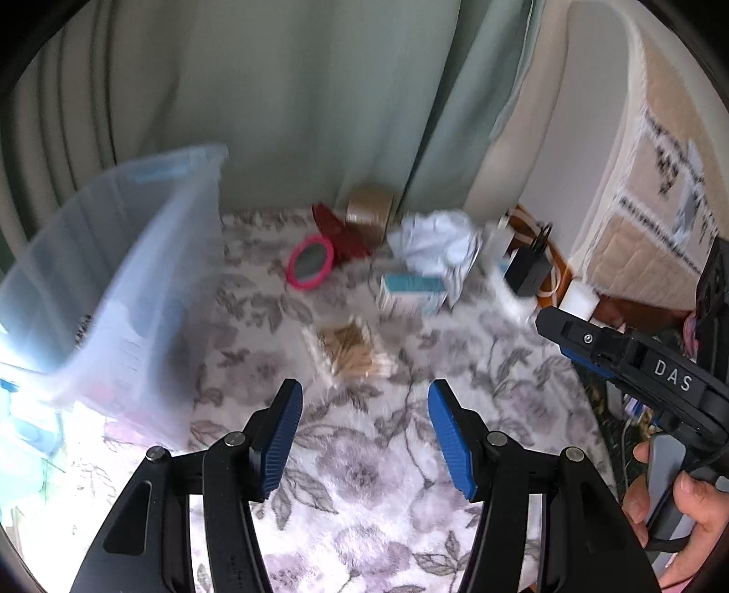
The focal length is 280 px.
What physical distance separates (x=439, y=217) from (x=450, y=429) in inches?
11.08

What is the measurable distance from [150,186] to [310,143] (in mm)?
230

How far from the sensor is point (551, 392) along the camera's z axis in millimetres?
290

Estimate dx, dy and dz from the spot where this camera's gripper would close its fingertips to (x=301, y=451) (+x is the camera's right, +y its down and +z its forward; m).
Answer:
(-0.053, 0.085, 0.089)

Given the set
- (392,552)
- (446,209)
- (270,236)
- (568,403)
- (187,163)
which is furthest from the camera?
(446,209)

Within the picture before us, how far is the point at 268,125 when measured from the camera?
300 millimetres

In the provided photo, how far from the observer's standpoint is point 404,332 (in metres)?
0.322

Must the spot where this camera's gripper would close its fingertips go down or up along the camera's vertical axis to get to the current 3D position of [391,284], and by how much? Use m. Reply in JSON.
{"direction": "up", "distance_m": 0.066}

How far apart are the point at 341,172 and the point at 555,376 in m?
0.416

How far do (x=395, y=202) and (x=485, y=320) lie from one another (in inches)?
9.47

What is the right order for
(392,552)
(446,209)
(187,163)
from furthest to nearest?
1. (446,209)
2. (187,163)
3. (392,552)

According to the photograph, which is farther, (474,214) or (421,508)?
(474,214)

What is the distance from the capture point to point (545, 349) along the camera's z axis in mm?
337

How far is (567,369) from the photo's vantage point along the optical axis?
0.318 metres

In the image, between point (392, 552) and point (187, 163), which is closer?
point (392, 552)

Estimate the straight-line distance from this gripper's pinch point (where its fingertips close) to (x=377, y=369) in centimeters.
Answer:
15.3

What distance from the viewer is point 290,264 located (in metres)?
0.353

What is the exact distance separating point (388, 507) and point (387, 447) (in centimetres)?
5.6

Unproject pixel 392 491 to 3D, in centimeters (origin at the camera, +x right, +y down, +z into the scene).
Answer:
(2.5, 15.2, 20.5)

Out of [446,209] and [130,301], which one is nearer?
[130,301]

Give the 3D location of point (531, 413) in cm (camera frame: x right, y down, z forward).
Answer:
(19.5, 11.6, 26.7)

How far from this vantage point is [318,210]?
372 millimetres

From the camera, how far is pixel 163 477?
0.053 metres

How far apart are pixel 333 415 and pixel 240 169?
0.353 meters

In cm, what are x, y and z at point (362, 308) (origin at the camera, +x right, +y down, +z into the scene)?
(-0.1, -0.6, 33.9)

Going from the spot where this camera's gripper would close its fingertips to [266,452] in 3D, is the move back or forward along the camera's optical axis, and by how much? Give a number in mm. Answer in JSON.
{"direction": "back", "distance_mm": 59}

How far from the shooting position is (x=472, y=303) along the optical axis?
0.375 meters
